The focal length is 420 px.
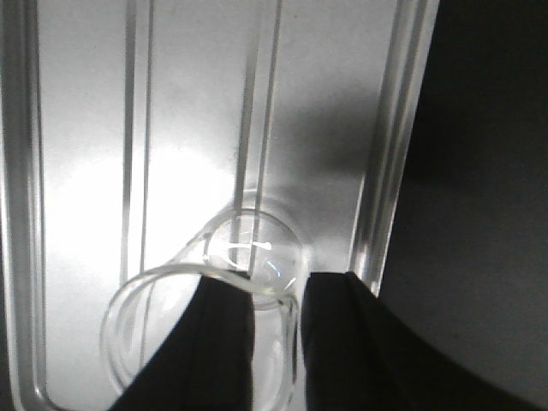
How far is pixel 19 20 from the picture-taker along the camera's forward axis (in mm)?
160

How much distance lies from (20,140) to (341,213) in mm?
131

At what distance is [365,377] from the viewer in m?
0.072

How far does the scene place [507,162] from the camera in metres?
0.139

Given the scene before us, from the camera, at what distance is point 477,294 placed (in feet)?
0.492

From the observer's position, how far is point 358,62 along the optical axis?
0.458ft

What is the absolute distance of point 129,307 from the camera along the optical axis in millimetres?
176

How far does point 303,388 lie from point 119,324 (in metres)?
0.081

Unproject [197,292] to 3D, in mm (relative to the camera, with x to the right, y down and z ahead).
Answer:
(-17, 23, 98)

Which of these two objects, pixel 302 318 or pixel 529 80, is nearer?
pixel 302 318

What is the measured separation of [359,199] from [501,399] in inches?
3.57

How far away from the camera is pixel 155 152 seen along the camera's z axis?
159 mm

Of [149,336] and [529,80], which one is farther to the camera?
[149,336]

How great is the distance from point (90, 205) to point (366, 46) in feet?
0.391

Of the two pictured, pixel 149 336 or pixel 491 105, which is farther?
pixel 149 336

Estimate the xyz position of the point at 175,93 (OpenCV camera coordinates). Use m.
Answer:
(-0.035, -0.035, 0.153)

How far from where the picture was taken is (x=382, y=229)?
14.8 centimetres

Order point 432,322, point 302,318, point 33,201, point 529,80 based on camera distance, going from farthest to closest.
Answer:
point 33,201 → point 432,322 → point 529,80 → point 302,318

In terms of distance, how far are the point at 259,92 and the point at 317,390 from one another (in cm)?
10.2

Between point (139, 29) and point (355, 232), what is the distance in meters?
0.104

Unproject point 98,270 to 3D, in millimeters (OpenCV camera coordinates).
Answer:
(-71, 32, 174)

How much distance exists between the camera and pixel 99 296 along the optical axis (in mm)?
177

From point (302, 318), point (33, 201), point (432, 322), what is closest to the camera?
point (302, 318)
